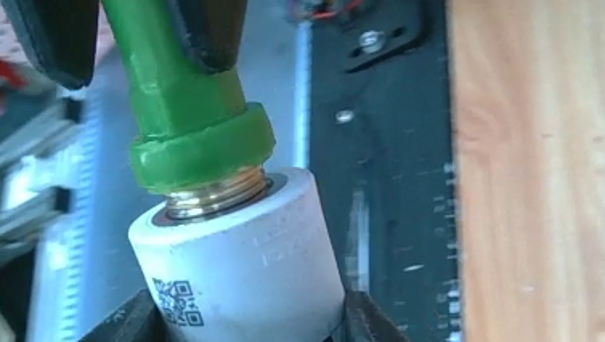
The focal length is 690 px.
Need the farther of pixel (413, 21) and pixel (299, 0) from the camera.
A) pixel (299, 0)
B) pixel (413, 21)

A

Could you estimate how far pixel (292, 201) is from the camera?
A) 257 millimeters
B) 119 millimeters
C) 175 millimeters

B

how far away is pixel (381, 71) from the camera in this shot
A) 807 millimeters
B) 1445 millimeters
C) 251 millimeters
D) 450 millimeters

D

